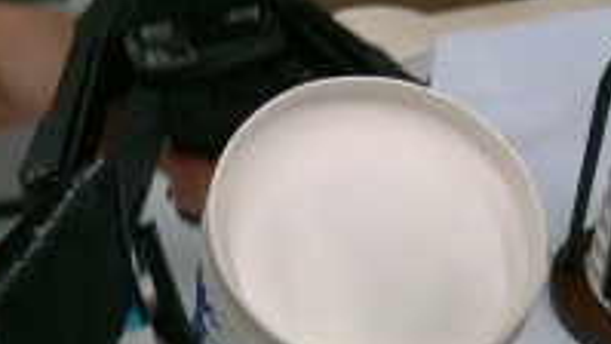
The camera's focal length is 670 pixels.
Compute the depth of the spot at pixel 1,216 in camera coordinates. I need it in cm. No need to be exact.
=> The camera is 151 cm from the spot at pixel 1,216.
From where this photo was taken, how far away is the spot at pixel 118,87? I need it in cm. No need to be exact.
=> About 21 cm from the camera.
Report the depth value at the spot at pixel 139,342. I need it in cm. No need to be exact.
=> It's roughly 34 cm from the lens.
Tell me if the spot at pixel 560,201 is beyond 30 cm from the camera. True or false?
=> True
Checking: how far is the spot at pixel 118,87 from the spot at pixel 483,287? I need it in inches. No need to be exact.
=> Looks like 5 in.
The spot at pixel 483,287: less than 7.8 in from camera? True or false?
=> True
